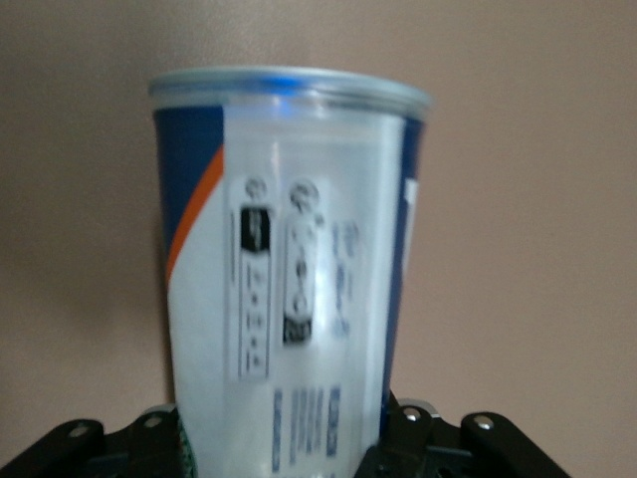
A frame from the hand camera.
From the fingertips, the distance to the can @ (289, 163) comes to 4 inches.
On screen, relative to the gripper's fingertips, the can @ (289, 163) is higher.
